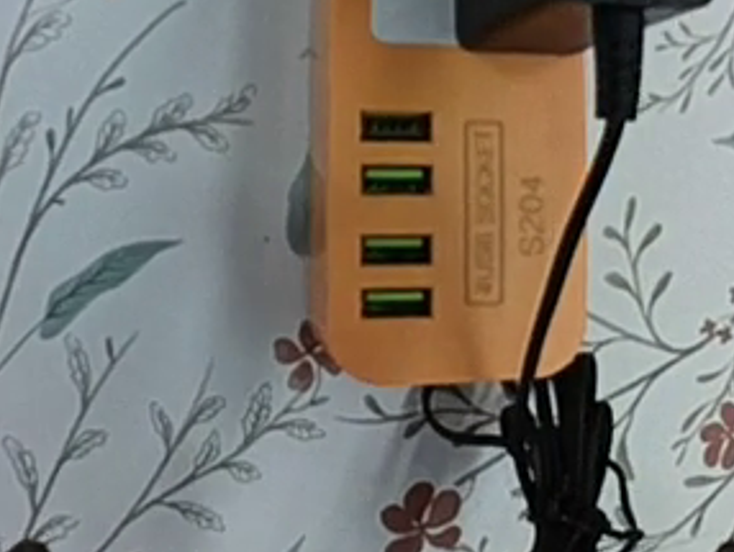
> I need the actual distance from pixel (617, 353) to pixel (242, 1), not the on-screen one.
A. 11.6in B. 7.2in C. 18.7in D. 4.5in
D
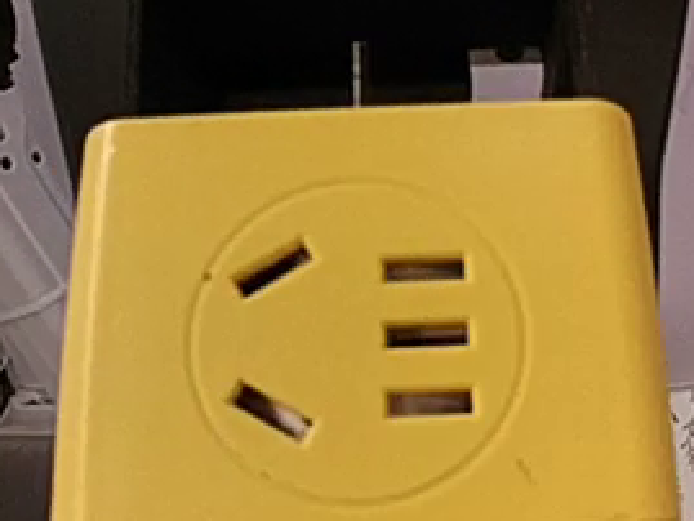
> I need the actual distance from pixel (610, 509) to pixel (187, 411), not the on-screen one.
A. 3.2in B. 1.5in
B
